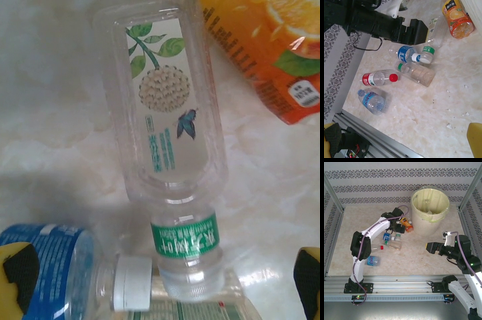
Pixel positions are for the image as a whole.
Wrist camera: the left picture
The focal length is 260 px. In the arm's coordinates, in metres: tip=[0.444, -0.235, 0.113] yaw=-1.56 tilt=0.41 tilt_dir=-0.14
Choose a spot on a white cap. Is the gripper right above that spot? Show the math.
White cap: pixel (133, 283)
Going straight down, the gripper lands at: (160, 219)
Offset right in the picture ~ -0.015 m
Offset up in the picture ~ -0.038 m
Picture right, in the arm's axes = (cos(yaw), sin(yaw)) = (cos(-1.56), sin(-1.56)) = (0.011, -1.000)
Picture up, in the arm's axes = (-sin(yaw), cos(yaw)) = (1.000, 0.011)
Move = offset right * picture right + offset up * picture up = -0.015 * (0.011, -1.000) + (-0.038) * (1.000, 0.011) = (-0.038, 0.015) m
Goal = tip + move = (0.444, -0.235) + (-0.038, 0.015) = (0.406, -0.220) m
Distance to move = sqrt((-0.038)**2 + 0.015**2) = 0.041 m
Lined up (within 0.02 m)? 0.041 >= 0.02, so no
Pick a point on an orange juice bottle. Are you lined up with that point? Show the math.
Orange juice bottle: pixel (302, 47)
Going straight down, the gripper lands at: (160, 219)
Offset right in the picture ~ 0.067 m
Offset up in the picture ~ 0.088 m
Picture right, in the arm's axes = (cos(yaw), sin(yaw)) = (cos(-1.56), sin(-1.56)) = (0.011, -1.000)
Picture up, in the arm's axes = (-sin(yaw), cos(yaw)) = (1.000, 0.011)
Move = offset right * picture right + offset up * picture up = 0.067 * (0.011, -1.000) + 0.088 * (1.000, 0.011) = (0.089, -0.066) m
Goal = tip + move = (0.444, -0.235) + (0.089, -0.066) = (0.533, -0.301) m
Distance to move = sqrt(0.089**2 + (-0.066)**2) = 0.111 m
Lined up (within 0.02 m)? 0.111 >= 0.02, so no
